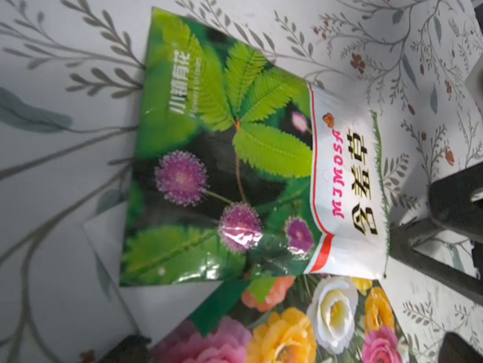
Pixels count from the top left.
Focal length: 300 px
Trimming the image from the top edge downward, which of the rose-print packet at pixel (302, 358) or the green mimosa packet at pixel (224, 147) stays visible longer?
the rose-print packet
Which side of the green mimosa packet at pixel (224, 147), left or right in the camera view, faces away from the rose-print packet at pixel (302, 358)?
left
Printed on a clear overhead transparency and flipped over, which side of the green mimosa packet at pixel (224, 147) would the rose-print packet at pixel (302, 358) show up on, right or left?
left
